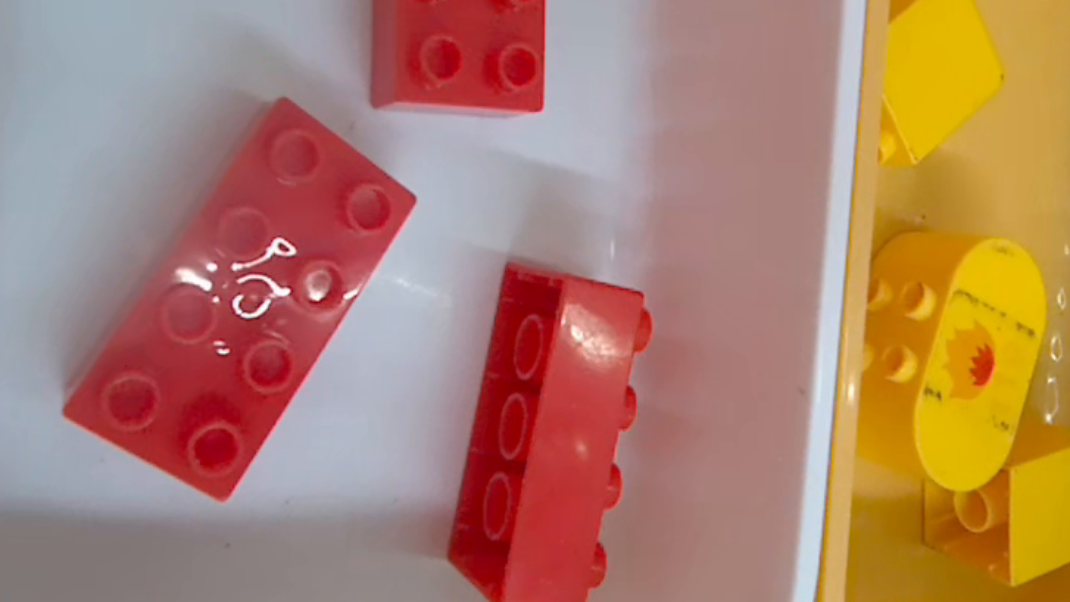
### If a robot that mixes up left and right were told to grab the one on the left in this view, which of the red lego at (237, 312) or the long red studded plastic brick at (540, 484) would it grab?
the long red studded plastic brick

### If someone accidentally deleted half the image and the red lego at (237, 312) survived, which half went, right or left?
right

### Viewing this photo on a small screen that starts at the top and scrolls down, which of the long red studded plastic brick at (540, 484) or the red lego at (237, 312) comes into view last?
the long red studded plastic brick

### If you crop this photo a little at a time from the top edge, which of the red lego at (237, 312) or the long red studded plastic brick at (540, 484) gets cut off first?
the red lego

